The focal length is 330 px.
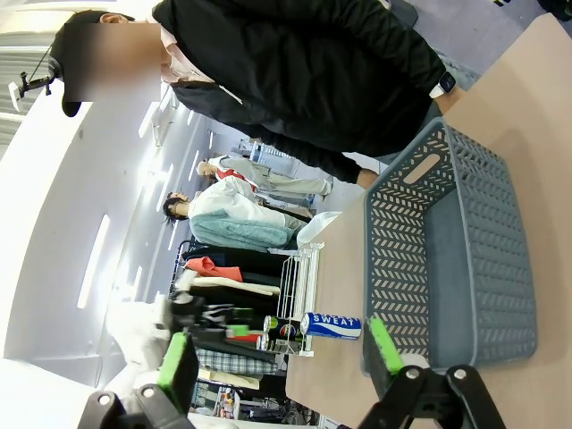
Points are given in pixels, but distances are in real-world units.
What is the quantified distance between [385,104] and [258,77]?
0.961 ft

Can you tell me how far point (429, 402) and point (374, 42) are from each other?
0.68 m

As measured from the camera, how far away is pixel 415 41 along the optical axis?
0.58 meters

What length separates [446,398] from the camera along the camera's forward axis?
0.275 feet

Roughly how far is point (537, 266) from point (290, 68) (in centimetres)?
59.2

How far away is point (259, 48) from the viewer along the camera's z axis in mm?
608

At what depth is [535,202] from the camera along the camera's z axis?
363 millimetres

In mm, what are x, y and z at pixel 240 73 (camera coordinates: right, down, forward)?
(-87, -326, 651)

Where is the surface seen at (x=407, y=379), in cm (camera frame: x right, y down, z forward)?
(4.0, 4.9, 9.0)

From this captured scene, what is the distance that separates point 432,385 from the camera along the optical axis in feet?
0.30

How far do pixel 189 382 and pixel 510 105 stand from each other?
596 millimetres

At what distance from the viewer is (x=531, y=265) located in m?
0.35

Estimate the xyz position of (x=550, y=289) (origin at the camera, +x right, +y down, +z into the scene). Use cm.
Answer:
(34.0, 8.1, 30.4)

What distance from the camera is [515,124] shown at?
425mm

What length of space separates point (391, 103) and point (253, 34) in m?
0.34

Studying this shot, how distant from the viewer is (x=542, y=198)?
0.35 metres

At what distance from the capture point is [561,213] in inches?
12.06
